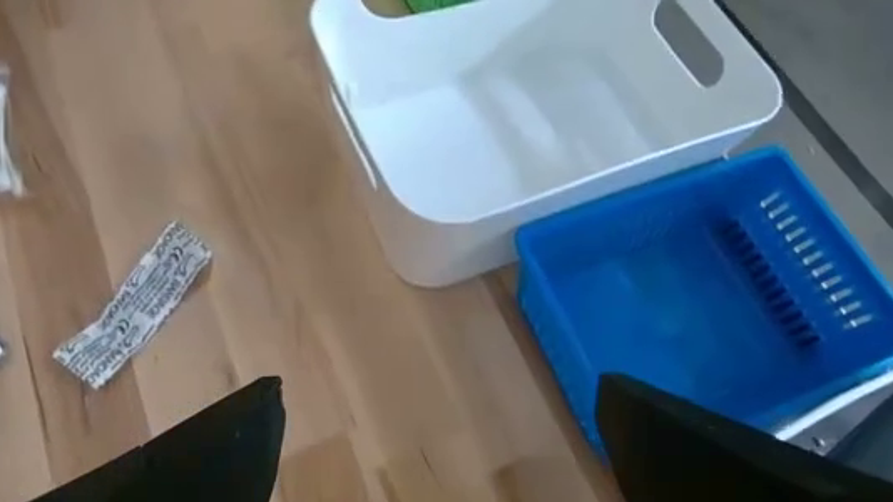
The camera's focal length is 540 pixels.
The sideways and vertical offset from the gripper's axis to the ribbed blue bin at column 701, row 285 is 15.3cm right and 4.0cm down.
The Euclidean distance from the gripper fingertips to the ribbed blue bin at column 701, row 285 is 24.2cm.
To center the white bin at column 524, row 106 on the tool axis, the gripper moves 6.5cm right and 5.1cm up.
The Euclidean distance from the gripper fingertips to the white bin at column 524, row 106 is 27.0cm.
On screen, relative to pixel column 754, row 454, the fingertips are higher.
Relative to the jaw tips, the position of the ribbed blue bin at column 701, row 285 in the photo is higher.
